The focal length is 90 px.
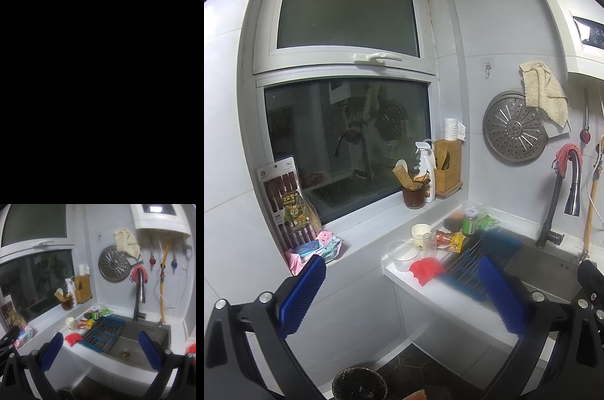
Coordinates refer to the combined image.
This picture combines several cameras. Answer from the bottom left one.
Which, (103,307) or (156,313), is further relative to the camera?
(103,307)

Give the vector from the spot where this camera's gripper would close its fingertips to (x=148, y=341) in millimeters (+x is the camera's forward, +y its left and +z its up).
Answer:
(-46, -48, 1)

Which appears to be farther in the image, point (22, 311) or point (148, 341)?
point (22, 311)

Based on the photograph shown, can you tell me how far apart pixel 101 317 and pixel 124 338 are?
1.010ft

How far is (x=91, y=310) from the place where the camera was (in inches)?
30.13

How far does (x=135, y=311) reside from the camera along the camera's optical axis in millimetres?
688

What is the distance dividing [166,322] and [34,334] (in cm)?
103.9

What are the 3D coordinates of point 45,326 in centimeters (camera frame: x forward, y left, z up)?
(59.2, 38.9, -17.7)

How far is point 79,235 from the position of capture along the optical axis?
0.730m

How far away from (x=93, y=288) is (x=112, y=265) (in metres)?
0.317

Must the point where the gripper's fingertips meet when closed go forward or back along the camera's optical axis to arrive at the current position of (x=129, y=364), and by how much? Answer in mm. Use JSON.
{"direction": "forward", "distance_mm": 264}

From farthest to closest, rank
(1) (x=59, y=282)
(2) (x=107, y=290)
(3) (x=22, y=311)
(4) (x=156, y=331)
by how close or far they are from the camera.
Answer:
(2) (x=107, y=290)
(1) (x=59, y=282)
(4) (x=156, y=331)
(3) (x=22, y=311)

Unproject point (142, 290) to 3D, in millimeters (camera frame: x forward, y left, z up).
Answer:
(419, -218, 57)

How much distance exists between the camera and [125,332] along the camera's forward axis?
79.8 cm

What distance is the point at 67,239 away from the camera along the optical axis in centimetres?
69.4

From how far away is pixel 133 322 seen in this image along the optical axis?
2.360 ft

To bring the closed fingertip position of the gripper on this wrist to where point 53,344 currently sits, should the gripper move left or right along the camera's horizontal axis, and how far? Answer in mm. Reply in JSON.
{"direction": "left", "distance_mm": 53}

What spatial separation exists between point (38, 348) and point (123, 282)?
867mm

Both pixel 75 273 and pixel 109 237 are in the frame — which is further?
pixel 75 273

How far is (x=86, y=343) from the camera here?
0.581 meters

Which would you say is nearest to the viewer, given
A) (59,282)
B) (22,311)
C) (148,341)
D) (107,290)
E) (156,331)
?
(148,341)

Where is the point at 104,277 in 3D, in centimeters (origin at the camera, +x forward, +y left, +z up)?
(86.2, -6.0, 23.6)

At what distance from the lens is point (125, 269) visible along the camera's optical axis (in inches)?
27.59

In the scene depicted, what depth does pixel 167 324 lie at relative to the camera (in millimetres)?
598

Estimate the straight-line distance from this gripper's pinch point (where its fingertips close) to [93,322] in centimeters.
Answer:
67.1

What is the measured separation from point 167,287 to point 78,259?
2.779 ft

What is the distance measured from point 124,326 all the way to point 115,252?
0.638 meters
